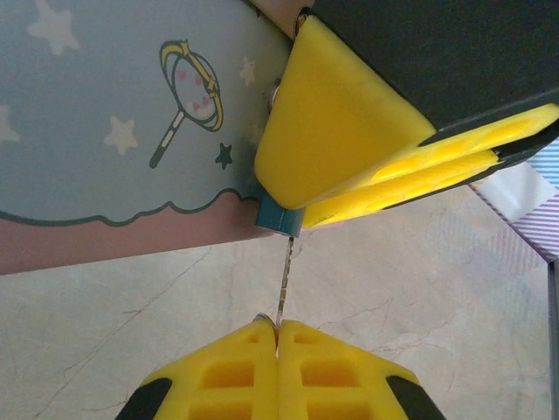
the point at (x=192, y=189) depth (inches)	3
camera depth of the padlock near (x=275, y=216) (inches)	3
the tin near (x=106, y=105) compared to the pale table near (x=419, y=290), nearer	tin
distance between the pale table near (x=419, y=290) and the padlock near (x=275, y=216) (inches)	10
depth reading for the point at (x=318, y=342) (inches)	3
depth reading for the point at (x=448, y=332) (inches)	11
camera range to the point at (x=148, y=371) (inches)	6
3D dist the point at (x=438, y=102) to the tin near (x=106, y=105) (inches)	2
